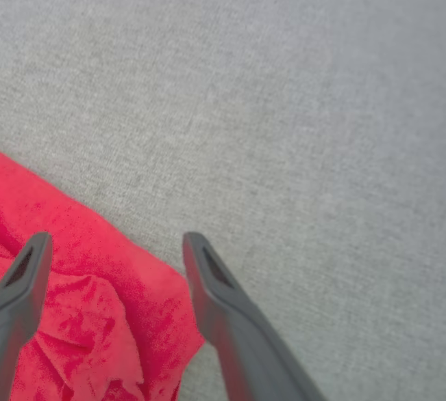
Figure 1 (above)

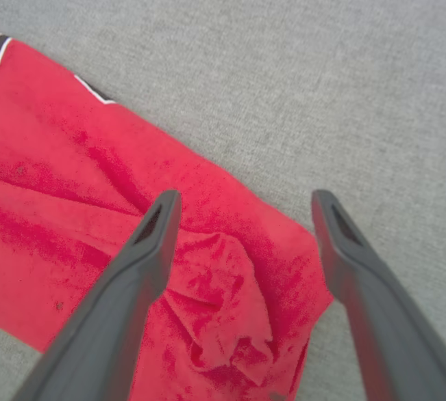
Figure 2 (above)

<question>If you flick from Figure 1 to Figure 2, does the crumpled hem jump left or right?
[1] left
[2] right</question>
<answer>[2]</answer>
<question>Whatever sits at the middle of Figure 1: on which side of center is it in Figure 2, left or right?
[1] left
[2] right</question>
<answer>[2]</answer>
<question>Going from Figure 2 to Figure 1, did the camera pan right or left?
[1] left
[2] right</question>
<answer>[2]</answer>
